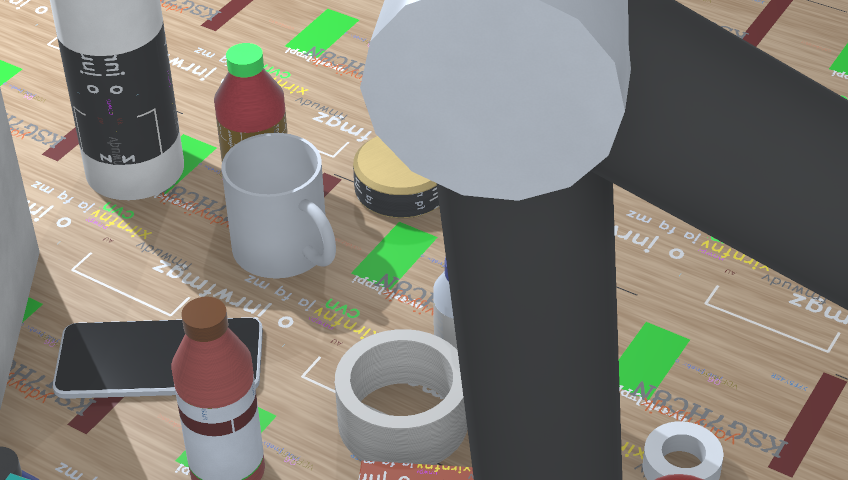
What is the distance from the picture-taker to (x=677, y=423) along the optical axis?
119.3 cm

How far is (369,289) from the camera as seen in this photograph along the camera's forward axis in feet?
4.361

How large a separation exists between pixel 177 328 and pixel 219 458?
0.176 meters

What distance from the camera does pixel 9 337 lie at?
126.8 centimetres

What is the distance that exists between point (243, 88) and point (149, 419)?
28.5 cm

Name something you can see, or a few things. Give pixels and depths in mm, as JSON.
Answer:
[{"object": "bottle", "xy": [216, 396], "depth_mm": 1099}]

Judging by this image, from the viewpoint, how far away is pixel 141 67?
133.2 cm

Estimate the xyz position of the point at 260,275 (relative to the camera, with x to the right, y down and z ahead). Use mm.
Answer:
(-135, 29, 1341)

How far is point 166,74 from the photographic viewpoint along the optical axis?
53.81 inches

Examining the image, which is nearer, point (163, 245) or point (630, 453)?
point (630, 453)

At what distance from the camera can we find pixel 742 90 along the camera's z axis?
26.96 inches

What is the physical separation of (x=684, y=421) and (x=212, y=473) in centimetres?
35.4

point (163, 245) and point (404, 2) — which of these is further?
point (163, 245)

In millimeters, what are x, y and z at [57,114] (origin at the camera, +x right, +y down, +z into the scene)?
(-341, -117, 1508)

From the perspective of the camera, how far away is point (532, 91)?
2.139ft

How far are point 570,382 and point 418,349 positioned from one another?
43.3cm

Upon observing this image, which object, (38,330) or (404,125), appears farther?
(38,330)

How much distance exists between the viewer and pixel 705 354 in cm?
127.0
